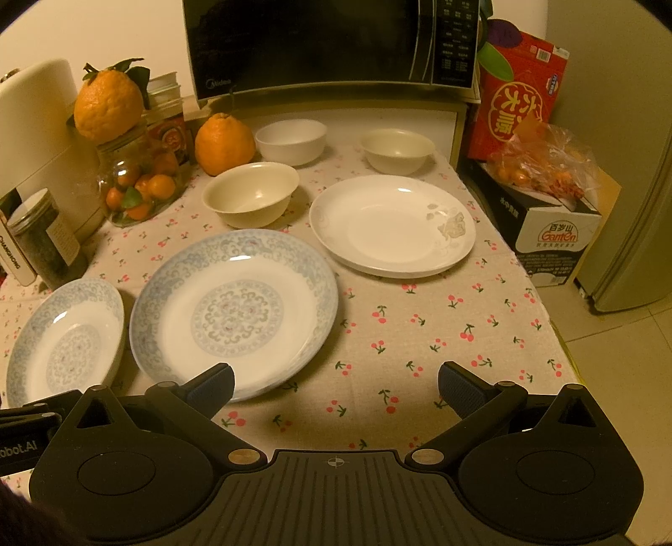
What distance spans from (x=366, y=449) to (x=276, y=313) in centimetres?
12.9

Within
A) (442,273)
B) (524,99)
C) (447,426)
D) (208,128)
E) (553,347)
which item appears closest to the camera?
(447,426)

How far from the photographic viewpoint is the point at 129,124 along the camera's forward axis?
286 mm

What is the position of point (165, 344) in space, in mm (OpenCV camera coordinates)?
(-144, 46, 233)

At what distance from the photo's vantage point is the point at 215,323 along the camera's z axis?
9.77 inches

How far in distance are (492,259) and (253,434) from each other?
0.906 feet

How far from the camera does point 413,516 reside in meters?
0.04

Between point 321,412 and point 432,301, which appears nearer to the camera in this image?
point 321,412

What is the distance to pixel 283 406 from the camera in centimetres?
20.7

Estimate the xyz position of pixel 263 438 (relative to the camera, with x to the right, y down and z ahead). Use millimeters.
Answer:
(-50, 100, 191)

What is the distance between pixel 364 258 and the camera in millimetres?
300

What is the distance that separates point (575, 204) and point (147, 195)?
81.2 cm

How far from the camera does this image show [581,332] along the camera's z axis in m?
0.59

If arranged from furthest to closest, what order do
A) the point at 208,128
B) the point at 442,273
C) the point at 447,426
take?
the point at 208,128 → the point at 442,273 → the point at 447,426

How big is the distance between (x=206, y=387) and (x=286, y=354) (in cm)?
13.0

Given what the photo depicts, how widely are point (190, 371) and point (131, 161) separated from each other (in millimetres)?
311

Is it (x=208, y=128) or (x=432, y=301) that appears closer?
(x=432, y=301)

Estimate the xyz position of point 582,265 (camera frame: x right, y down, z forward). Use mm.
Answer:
(640, -64, 635)

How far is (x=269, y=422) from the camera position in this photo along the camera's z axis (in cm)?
19.9

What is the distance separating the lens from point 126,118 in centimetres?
27.3

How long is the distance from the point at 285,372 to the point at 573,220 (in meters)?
0.66

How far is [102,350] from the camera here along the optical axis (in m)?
0.23

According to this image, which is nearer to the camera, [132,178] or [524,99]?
[132,178]
